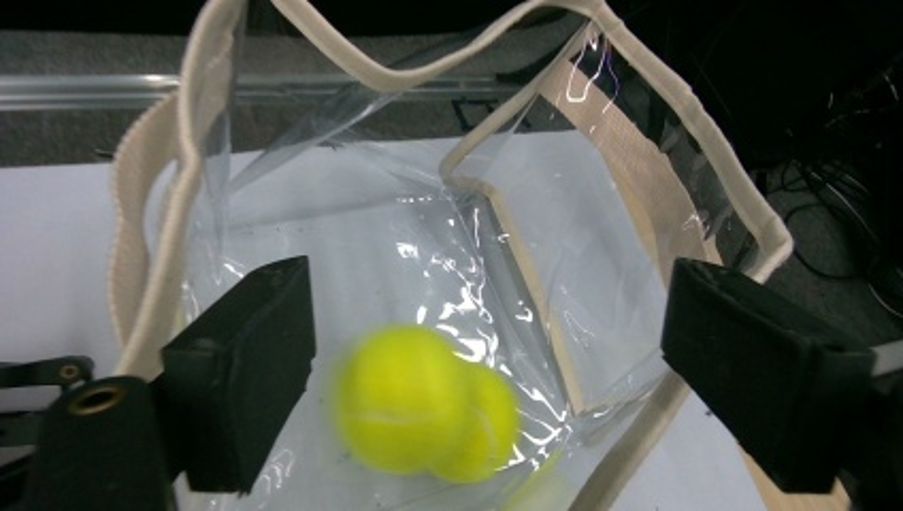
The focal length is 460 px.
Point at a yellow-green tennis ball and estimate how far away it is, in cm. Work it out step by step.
Position in the image: (480, 456)
Edges: (463, 481), (500, 377)
Size in pixels = sqrt((500 - 463)**2 + (481 - 377)**2) = 110 px
Physical size ~ 5.8 cm
Distance from the camera = focal length * physical size / size in pixels = 460 * 5.8 / 110 = 24.3 cm
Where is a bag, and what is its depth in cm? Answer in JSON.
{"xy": [499, 235], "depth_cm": 37.2}
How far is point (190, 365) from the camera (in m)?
0.062
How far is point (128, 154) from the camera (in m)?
0.155
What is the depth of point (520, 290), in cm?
35.7
